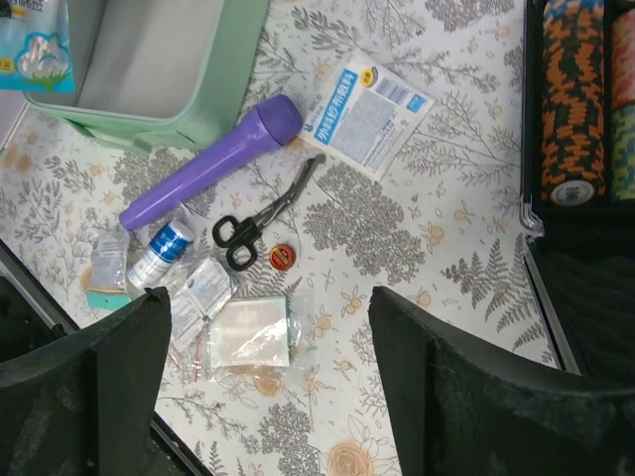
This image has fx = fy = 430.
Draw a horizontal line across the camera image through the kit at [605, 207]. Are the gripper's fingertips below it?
Yes.

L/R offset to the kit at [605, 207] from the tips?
9.7 inches right.

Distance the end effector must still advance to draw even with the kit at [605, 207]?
Approx. 5.4 inches.

